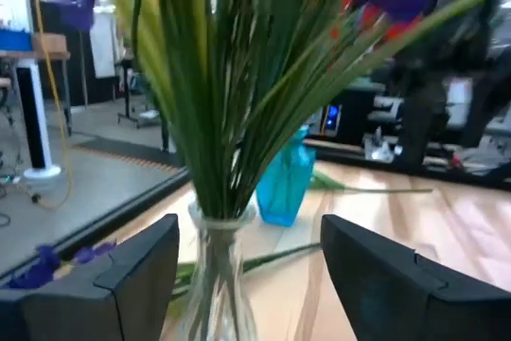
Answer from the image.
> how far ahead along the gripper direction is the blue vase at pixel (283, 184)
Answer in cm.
The remaining forward travel before the fingers are even with the blue vase at pixel (283, 184) is 25cm.
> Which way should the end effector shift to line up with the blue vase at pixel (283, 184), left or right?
To line up with the blue vase at pixel (283, 184), the gripper must shift right.
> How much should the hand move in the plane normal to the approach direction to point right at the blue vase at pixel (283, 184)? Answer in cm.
The alignment correction needed for the blue vase at pixel (283, 184) in the gripper's own frame is 6cm to the right and 8cm down.
